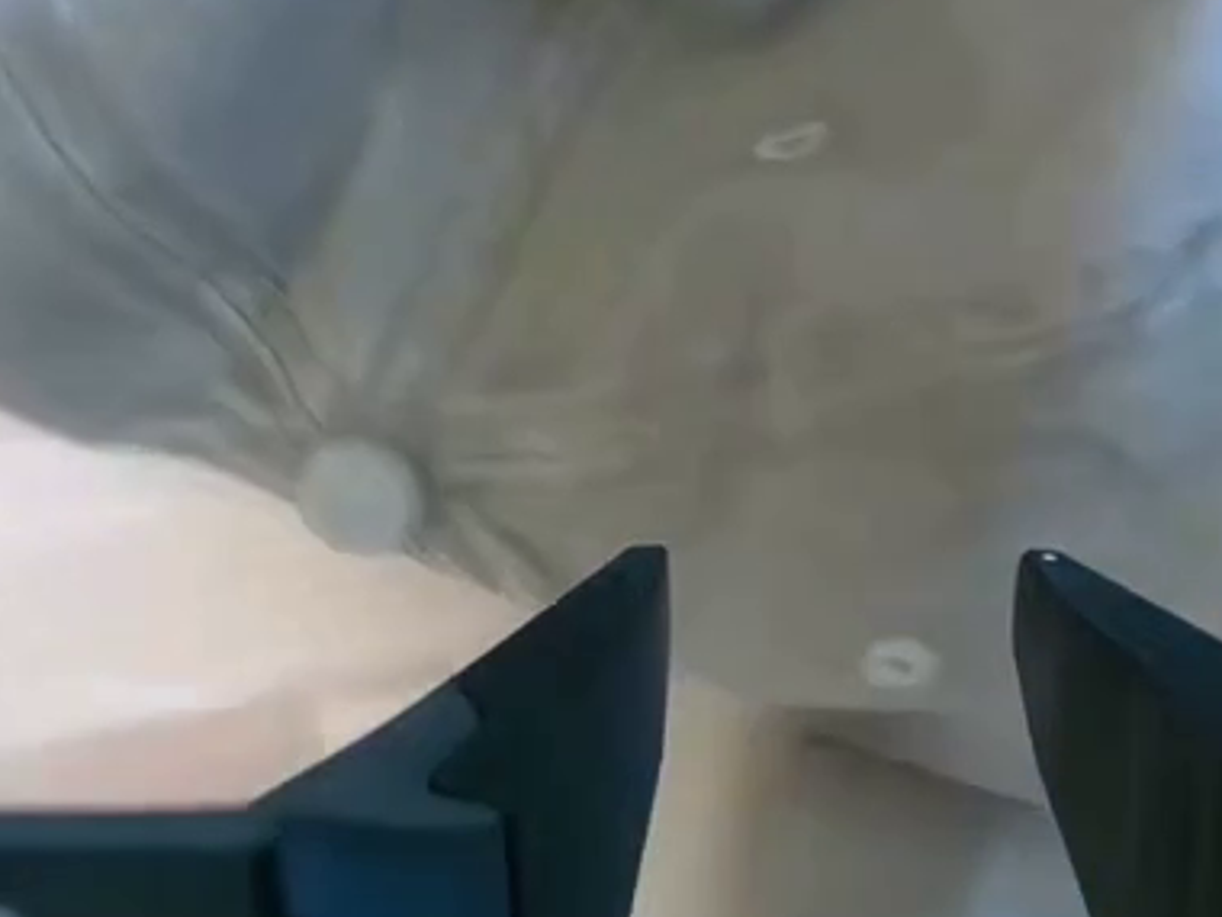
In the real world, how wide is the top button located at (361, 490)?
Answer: 1.6 cm.
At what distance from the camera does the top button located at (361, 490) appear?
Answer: 13.6 cm.
